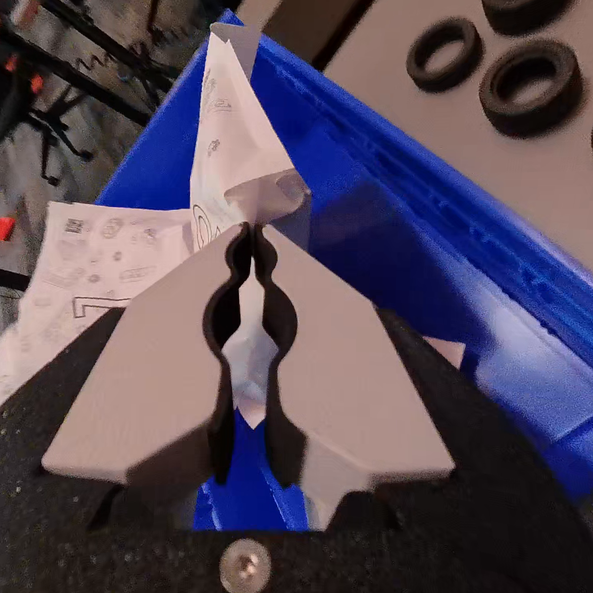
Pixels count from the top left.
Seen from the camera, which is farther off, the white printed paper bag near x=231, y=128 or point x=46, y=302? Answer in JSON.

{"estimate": "point x=46, y=302"}

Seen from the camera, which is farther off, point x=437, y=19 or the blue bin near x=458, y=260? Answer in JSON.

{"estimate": "point x=437, y=19"}

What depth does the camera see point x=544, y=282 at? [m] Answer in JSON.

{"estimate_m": 0.154}

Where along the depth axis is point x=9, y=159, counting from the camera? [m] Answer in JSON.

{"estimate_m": 3.219}

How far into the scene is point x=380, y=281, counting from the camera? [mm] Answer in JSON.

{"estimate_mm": 272}

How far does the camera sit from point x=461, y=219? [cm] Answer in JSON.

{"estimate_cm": 18.9}

